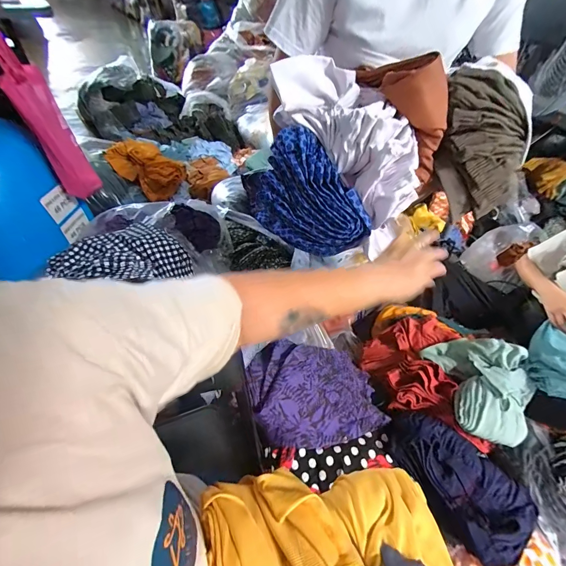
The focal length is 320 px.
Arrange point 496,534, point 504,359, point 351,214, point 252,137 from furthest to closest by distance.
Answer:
point 252,137 → point 504,359 → point 496,534 → point 351,214

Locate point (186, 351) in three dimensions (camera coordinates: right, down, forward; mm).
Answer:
(-76, 53, 247)

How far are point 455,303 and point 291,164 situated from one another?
1.02 metres

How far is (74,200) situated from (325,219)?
1.12 m

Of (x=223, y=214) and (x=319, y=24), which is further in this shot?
(x=223, y=214)

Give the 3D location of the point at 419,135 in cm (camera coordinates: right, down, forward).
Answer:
(23.6, -25.5, 54.5)

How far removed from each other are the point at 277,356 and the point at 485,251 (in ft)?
3.71

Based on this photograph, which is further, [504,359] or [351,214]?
[504,359]

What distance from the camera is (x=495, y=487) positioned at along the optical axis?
72.2 cm

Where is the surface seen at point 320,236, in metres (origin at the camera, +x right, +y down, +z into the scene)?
(0.065, -0.081, 0.550)

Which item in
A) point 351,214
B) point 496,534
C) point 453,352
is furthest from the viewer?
point 453,352

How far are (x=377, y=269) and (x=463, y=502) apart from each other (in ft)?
2.10

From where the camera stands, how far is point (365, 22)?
0.55 m

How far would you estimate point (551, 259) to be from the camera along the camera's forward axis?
1.09 m

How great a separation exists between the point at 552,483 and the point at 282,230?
89.7 cm

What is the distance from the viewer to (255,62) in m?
2.31

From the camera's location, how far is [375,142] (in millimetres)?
477

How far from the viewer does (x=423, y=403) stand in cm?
87.9

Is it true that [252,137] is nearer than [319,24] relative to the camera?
No

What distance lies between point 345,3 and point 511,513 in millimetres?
1077

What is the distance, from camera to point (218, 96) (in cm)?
248.7

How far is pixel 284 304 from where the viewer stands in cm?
38.0

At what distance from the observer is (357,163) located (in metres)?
0.52
